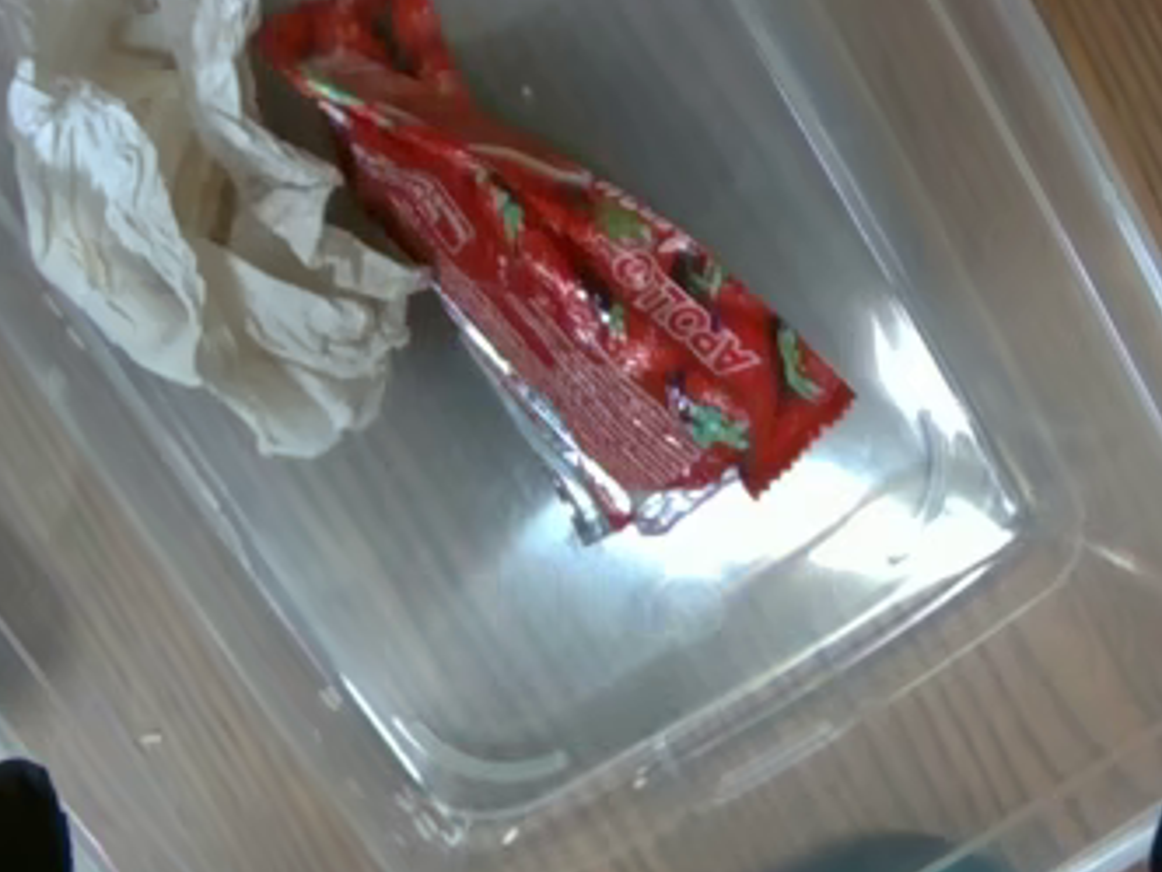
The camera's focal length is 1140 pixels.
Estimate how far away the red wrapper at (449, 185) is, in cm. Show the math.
Physical size ≈ 13.5 cm
Endpoints: (281, 17), (756, 492)
Apparent size = √((756 − 281)² + (492 − 17)²) = 672 px
Distance = focal length × physical size ÷ apparent size = 1140 × 13.5 ÷ 672 = 22.9 cm
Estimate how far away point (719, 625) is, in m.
0.283
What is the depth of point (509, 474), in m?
0.274
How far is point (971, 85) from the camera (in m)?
0.262
